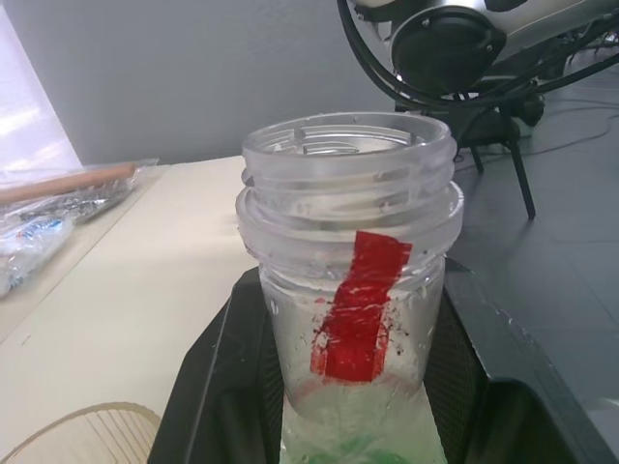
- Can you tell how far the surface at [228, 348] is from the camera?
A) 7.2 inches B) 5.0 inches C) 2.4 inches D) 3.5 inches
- C) 2.4 inches
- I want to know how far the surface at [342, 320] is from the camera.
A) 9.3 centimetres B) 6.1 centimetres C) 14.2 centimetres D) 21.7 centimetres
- B) 6.1 centimetres
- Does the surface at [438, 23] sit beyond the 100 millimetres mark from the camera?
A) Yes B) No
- A) Yes
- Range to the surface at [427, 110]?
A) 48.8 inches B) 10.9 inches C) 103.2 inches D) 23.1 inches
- B) 10.9 inches
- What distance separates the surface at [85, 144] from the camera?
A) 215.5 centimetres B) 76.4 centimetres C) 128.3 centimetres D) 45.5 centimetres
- B) 76.4 centimetres
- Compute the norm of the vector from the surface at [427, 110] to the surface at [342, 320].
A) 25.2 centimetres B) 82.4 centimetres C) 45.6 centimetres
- A) 25.2 centimetres
